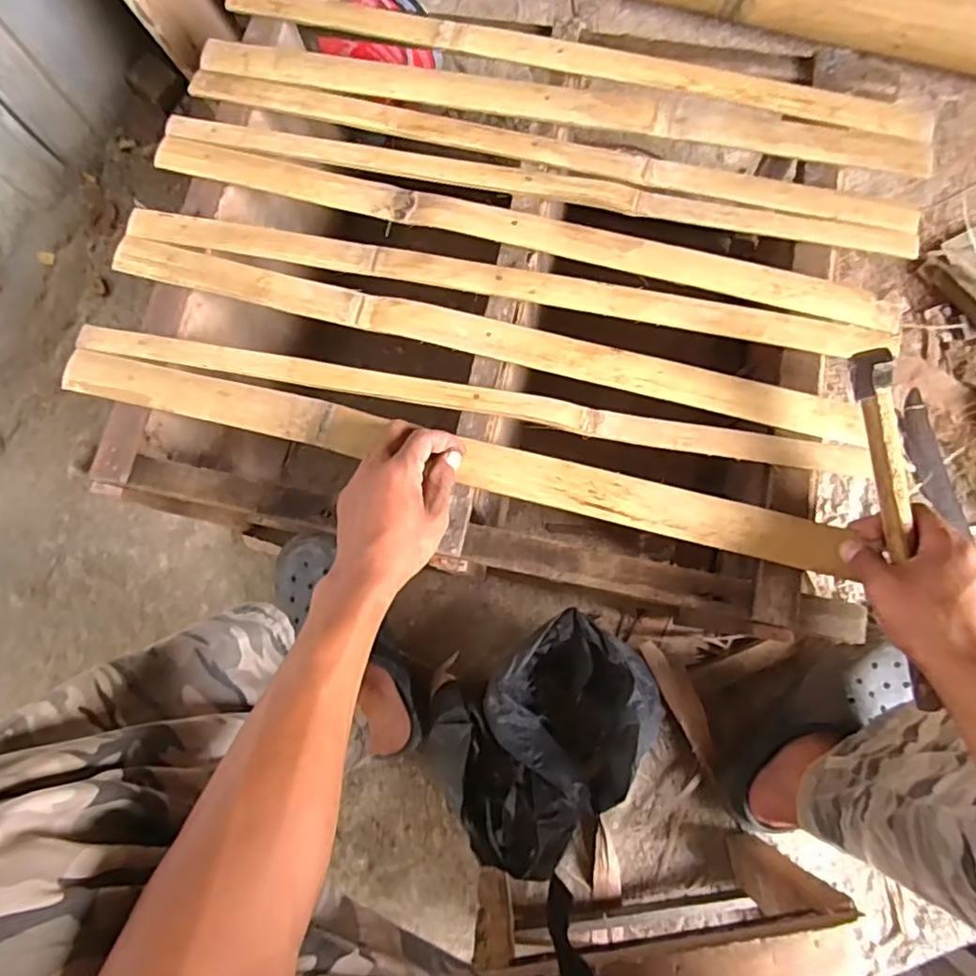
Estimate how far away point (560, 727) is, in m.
0.605
